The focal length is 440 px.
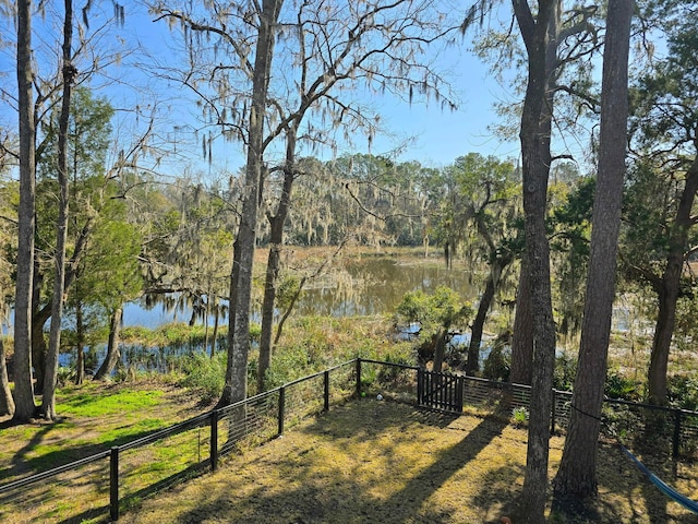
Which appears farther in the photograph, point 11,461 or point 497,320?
point 497,320

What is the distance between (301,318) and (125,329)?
8.63 m

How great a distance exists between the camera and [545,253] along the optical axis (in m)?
4.34

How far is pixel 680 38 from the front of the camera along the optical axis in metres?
7.21

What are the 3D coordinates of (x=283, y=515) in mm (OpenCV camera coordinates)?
(-683, 2624, 4512)

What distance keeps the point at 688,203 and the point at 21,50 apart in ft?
40.2

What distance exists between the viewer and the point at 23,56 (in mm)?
7844

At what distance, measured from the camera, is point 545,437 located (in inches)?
169

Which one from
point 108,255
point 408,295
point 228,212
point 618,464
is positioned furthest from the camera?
point 408,295

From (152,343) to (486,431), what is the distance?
15.8m

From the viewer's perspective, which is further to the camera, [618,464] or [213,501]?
[618,464]

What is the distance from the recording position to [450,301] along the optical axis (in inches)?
519

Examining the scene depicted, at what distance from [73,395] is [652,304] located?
14046 millimetres

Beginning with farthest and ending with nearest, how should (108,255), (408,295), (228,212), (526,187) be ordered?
1. (408,295)
2. (108,255)
3. (228,212)
4. (526,187)

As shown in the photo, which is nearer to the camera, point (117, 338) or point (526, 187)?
point (526, 187)

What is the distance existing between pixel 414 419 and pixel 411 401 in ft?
2.57

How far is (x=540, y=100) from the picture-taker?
172 inches

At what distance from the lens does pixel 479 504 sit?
4.78 metres

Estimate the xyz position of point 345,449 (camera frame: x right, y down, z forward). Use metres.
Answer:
(-0.05, 2.66, 6.19)

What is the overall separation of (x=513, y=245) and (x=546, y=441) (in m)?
5.87

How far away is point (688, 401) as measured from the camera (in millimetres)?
9477

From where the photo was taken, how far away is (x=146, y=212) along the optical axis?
13609 mm

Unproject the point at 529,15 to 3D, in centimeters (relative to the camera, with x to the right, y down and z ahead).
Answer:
(185, -251, 446)
